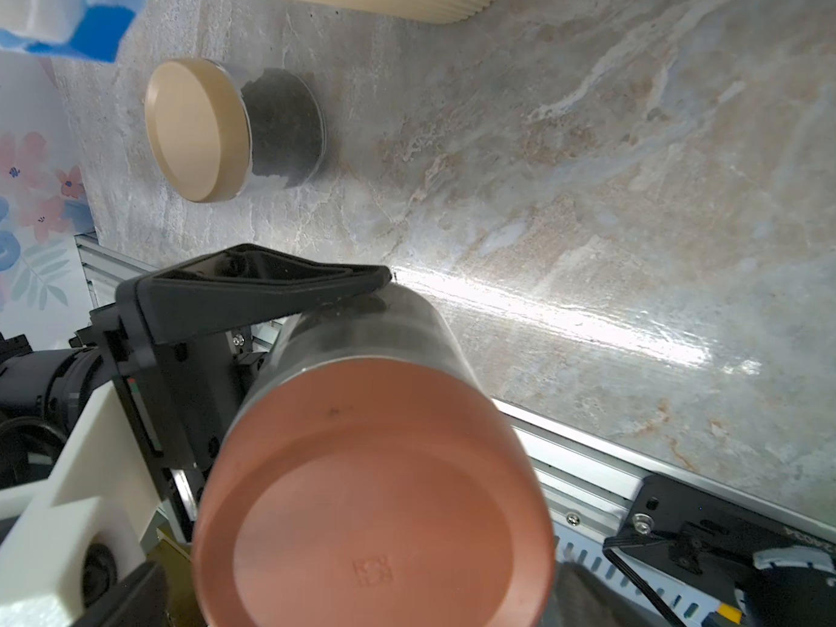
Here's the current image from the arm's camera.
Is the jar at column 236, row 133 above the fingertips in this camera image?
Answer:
Yes.
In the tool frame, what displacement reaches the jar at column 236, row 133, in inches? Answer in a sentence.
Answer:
The hand-frame displacement from the fingertips to the jar at column 236, row 133 is 3.4 inches to the left, 3.4 inches up and 9.2 inches forward.
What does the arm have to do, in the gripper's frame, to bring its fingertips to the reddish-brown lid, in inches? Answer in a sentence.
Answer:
I'd say 0.0 inches to the right, 0.7 inches up and 0.2 inches back.
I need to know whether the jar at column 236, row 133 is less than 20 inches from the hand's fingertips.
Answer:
yes
